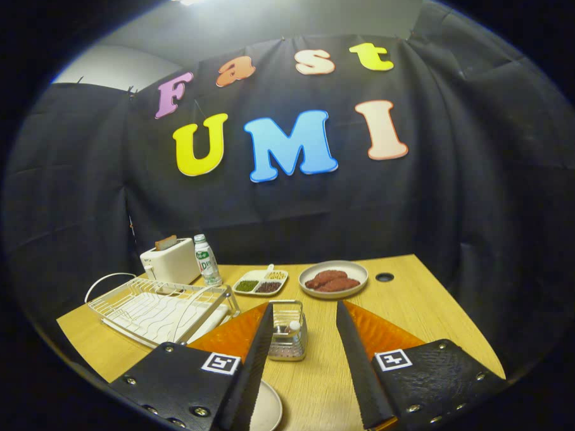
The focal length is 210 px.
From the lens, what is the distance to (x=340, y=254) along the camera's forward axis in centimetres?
77.2

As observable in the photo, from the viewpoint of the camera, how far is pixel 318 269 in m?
0.63

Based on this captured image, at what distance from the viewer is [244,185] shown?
2.634ft

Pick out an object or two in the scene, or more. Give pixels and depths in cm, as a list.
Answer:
- counter (401, 304): 37.2 cm
- small plastic bottle (206, 259): 58.8 cm
- white toaster (172, 261): 56.4 cm
- wooden desk (433, 311): 30.6 cm

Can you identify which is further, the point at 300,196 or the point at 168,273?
the point at 300,196

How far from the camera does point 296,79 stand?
69.4 centimetres

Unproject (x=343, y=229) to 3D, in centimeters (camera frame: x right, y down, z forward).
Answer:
(20.9, 5.9, 75.6)

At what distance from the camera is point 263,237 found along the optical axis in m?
0.82

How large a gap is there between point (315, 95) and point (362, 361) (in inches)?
35.10

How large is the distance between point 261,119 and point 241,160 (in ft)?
0.68

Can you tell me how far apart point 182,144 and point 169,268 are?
2.098 ft

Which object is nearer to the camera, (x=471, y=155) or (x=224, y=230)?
(x=471, y=155)

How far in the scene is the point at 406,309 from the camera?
34.5 cm

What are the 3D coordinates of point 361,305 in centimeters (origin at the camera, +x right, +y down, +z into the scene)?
(16.5, 23.5, 41.1)

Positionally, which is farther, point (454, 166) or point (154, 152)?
point (154, 152)

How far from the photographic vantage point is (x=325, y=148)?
725 millimetres

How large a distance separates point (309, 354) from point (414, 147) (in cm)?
81.4

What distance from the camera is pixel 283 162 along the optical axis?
762 mm
